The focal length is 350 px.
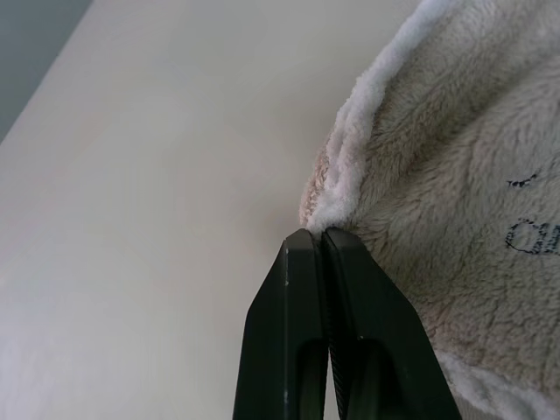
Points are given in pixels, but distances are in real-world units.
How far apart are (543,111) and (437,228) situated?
0.04m

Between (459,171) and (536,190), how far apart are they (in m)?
0.02

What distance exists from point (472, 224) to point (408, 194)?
18 mm

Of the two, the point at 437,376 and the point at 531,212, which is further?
the point at 531,212

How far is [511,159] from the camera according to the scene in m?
0.09

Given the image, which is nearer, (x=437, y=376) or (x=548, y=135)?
(x=437, y=376)

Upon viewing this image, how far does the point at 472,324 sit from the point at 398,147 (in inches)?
1.93

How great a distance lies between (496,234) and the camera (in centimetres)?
9.1

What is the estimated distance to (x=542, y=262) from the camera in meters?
0.08

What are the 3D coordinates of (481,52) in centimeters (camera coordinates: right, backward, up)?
(5.7, -9.8, 4.5)

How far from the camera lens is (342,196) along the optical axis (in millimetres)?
88

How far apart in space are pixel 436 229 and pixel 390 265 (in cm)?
1.6

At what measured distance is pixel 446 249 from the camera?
0.306 feet

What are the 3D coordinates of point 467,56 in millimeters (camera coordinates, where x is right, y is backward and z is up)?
(52, -97, 44)

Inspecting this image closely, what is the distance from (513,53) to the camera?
0.10m

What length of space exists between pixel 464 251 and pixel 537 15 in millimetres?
71

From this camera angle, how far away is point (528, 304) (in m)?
0.08

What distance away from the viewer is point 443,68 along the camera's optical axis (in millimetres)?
96

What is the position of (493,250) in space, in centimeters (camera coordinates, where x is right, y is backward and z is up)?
(5.6, -9.0, -1.1)

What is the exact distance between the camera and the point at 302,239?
0.08 metres
